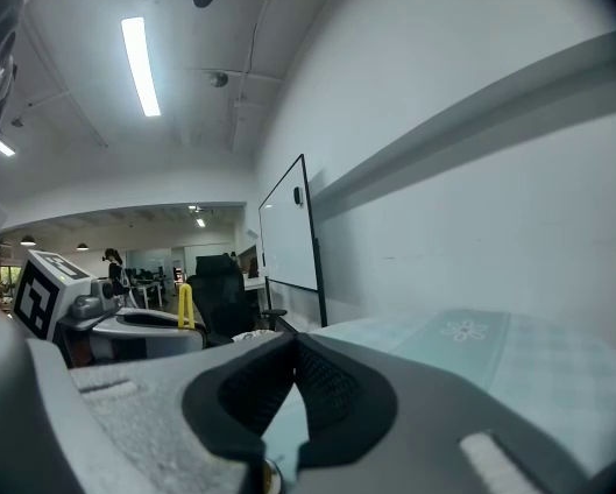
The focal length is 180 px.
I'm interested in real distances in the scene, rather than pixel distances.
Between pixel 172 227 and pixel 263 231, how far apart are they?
3746 millimetres

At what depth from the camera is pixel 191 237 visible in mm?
4281

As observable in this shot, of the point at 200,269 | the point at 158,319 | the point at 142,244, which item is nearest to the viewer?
the point at 158,319

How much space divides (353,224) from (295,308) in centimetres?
148.5

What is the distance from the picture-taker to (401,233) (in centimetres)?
86.8

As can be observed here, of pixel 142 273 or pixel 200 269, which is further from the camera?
pixel 142 273

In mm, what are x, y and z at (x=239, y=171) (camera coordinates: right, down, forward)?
(-1286, -1427, 3008)

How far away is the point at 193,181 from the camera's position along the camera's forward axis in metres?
2.60

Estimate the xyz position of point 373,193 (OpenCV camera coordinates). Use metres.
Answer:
(0.395, -0.317, 1.007)

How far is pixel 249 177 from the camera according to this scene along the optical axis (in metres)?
3.10

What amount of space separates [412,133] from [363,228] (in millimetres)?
620

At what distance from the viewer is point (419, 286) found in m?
0.79

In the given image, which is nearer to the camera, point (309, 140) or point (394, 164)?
point (394, 164)

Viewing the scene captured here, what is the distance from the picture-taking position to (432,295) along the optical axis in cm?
72.8

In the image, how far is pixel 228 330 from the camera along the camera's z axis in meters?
1.27

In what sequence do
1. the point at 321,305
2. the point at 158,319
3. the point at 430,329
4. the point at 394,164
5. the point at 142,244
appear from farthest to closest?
the point at 142,244 → the point at 321,305 → the point at 394,164 → the point at 430,329 → the point at 158,319

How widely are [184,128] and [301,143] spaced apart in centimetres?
236.6

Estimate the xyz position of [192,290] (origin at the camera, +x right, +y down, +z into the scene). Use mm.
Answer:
(-839, 324, 1111)

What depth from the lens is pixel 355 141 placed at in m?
0.87

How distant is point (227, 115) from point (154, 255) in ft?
13.75

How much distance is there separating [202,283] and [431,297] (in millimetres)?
1467

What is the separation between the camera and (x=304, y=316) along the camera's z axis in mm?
1977

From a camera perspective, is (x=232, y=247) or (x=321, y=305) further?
(x=232, y=247)
